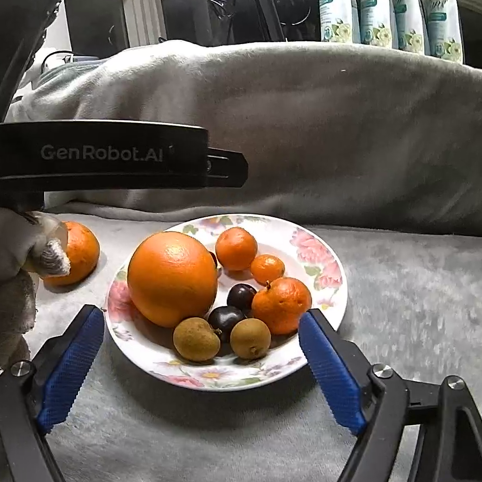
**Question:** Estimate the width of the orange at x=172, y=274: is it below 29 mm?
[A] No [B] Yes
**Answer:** [A] No

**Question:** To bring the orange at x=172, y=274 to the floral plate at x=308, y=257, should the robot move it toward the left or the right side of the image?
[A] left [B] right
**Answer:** [B] right

